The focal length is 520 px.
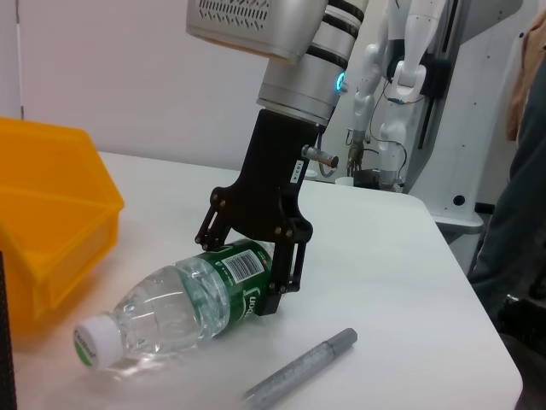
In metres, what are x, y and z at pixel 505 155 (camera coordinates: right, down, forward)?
(1.218, -0.261, 2.683)

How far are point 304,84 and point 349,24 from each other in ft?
0.16

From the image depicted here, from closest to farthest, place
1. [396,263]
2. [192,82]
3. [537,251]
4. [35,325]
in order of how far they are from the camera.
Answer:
[35,325] < [396,263] < [192,82] < [537,251]

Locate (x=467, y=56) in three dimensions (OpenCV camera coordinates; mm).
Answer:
(721, -539, 1885)

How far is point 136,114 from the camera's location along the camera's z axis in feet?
2.51

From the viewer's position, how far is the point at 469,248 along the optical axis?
2.11 meters

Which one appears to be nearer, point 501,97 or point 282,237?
point 282,237

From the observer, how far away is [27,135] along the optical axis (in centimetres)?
43.4

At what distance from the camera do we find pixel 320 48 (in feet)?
1.14

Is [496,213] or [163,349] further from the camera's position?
[496,213]

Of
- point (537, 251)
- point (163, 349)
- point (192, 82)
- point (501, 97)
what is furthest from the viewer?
point (501, 97)

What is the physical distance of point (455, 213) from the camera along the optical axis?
2107 millimetres

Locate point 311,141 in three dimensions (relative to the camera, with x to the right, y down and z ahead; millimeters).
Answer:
(32, -46, 368)

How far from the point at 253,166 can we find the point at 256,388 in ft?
0.50

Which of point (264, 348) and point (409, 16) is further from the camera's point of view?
point (409, 16)

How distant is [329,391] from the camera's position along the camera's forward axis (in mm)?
356

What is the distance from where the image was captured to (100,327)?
0.997 ft

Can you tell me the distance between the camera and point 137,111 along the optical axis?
76.2 centimetres

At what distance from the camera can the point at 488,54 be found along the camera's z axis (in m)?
1.88

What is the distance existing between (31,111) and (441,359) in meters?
0.65

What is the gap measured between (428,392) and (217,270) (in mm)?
171

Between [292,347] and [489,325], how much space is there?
186mm

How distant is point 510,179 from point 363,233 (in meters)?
1.18
